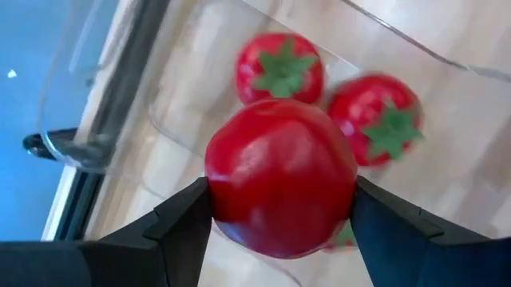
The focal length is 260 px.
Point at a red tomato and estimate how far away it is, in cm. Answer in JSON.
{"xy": [281, 163], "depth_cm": 8.9}
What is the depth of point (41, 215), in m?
0.273
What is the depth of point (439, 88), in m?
0.215
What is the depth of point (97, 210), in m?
0.273
